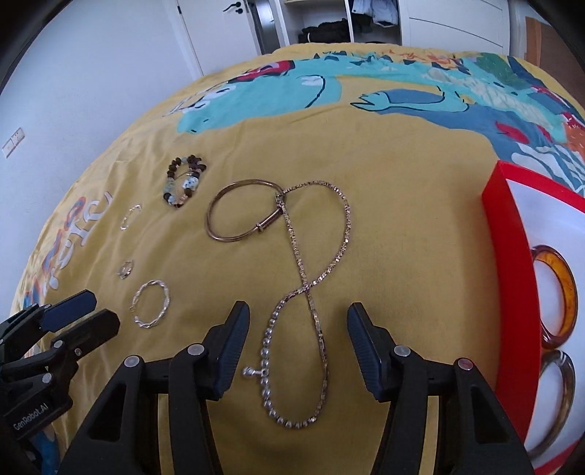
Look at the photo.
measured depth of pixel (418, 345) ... 9.6 cm
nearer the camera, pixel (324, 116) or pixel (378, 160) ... pixel (378, 160)
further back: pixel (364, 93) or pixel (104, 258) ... pixel (364, 93)
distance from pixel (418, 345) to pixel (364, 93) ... 32.6 cm
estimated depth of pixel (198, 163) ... 22.7 cm
